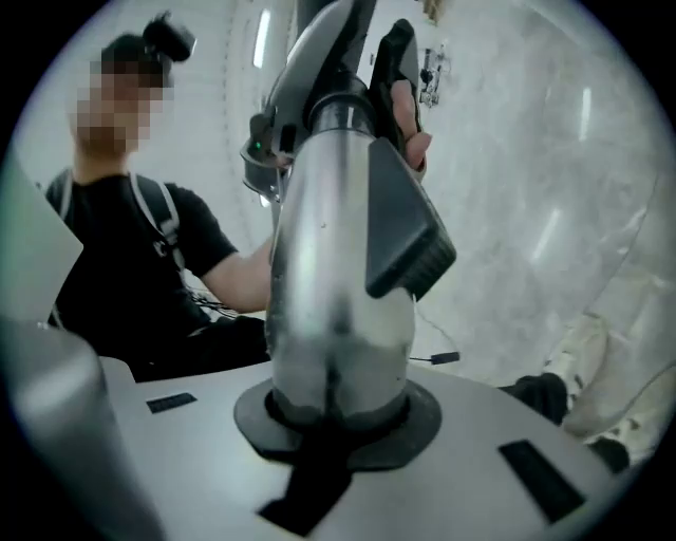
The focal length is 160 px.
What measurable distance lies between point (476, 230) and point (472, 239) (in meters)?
0.046

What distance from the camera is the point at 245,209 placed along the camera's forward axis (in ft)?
8.643

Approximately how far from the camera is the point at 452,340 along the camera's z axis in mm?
659

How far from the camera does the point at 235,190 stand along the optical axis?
236.0 centimetres

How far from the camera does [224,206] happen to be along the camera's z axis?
88.76 inches

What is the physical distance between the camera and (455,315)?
0.689 meters

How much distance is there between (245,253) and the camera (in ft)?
10.008

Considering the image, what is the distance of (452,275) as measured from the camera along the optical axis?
78.3cm

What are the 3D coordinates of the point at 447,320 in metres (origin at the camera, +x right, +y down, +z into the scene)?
(0.571, 0.264, 0.760)

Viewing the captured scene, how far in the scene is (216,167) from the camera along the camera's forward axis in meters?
1.843

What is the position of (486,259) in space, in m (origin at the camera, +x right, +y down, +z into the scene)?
(0.588, -0.052, 0.522)

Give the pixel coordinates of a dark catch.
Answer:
(407, 228)

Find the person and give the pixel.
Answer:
(157, 244)
